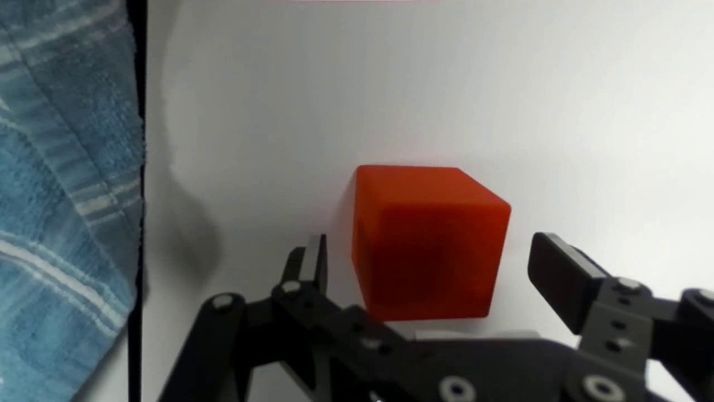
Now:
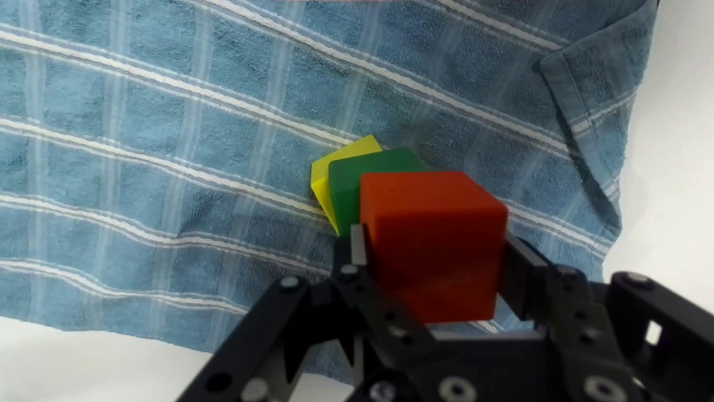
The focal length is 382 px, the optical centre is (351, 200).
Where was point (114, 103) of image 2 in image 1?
out of view
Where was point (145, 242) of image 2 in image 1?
out of view
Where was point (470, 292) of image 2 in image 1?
moved
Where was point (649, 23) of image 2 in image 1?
out of view
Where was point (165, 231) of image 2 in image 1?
out of view
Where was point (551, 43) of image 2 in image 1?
out of view
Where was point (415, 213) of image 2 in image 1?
moved
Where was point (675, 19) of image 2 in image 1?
out of view
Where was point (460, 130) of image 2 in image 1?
out of view
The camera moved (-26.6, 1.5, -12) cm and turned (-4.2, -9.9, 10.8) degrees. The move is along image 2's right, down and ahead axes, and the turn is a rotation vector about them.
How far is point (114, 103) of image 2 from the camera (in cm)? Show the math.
Match in image 1: out of view, so can't triangulate
Depth by eye ≈ 25.4 cm
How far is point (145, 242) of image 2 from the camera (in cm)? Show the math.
Match in image 1: out of view, so can't triangulate
Depth by eye ≈ 29.0 cm
